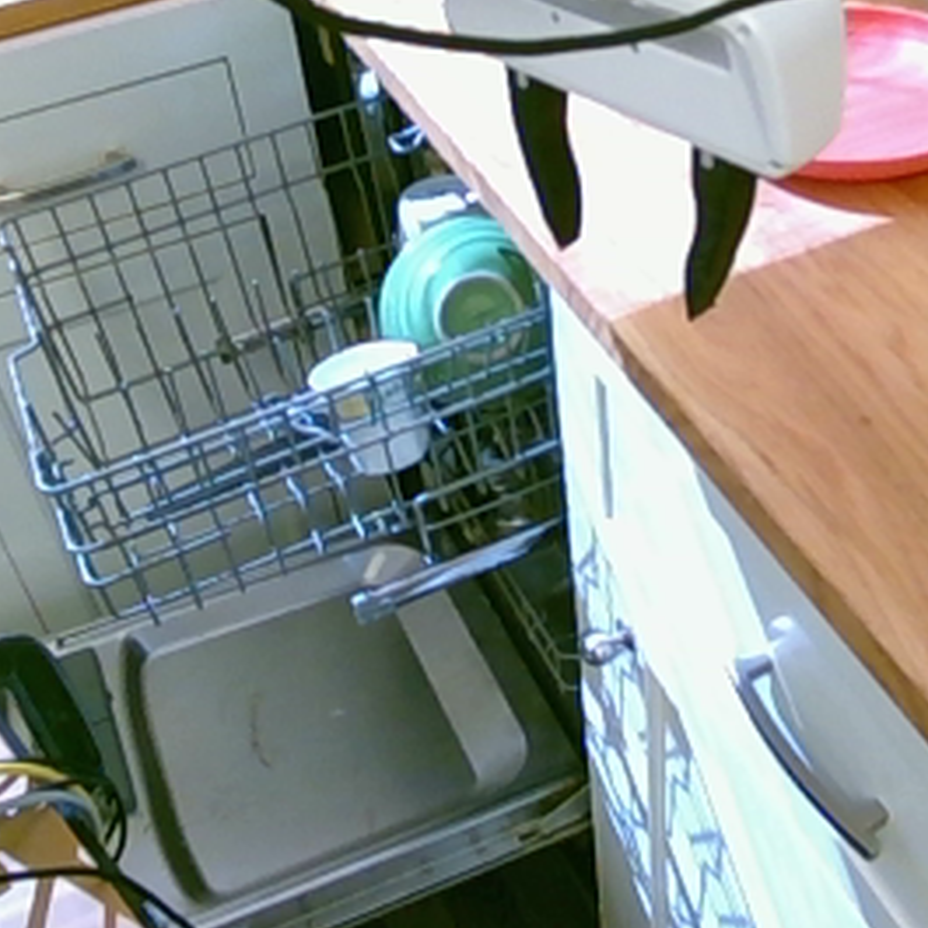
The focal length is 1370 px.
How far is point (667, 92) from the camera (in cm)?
55.4
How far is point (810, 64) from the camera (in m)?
0.507
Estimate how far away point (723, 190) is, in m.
0.571
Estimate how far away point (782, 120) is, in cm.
51.2
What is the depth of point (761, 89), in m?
0.512
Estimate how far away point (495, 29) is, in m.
0.617
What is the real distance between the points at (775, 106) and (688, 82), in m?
0.046
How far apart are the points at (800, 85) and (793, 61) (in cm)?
1.1
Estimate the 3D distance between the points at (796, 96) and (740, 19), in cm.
3.6
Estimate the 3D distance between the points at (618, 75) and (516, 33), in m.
0.061
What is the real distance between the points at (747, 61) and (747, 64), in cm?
0.2
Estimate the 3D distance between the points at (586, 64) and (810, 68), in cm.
11.0
